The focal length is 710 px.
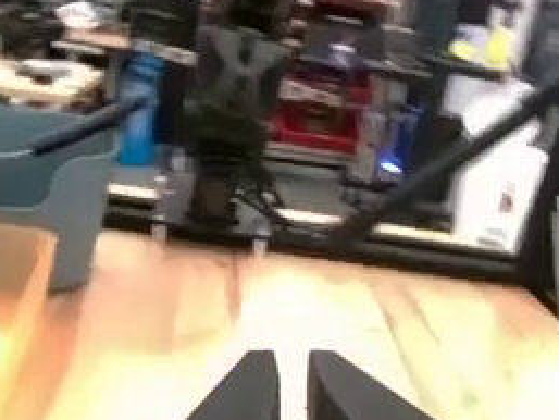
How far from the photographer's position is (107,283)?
60.3 cm

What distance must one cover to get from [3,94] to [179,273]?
149.8 cm

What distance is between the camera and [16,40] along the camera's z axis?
8.403 ft

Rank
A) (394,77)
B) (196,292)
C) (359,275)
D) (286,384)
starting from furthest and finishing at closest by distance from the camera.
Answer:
1. (394,77)
2. (359,275)
3. (196,292)
4. (286,384)

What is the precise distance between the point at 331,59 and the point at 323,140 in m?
0.531

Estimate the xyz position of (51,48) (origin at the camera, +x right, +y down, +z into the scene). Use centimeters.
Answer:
(-92.2, -64.5, 282.7)

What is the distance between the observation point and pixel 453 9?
169.74 inches

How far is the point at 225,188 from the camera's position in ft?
2.455

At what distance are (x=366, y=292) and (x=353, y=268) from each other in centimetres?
6.3

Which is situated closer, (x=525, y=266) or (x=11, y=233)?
(x=11, y=233)

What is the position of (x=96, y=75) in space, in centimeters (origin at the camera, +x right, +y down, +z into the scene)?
(-62.8, -45.9, 241.1)

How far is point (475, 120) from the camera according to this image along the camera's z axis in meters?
4.153

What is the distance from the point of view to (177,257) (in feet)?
2.278

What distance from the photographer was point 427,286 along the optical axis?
749mm

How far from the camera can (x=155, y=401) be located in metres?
0.439

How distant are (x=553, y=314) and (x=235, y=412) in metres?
0.732

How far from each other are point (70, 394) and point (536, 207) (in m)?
0.559

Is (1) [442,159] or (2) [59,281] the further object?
(1) [442,159]

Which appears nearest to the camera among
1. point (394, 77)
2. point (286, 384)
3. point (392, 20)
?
point (286, 384)

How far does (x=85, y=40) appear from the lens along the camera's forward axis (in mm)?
3616

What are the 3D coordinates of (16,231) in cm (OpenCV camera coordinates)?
(-19.3, 1.6, 50.4)

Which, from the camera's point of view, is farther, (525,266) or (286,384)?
(525,266)

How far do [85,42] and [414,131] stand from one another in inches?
75.22
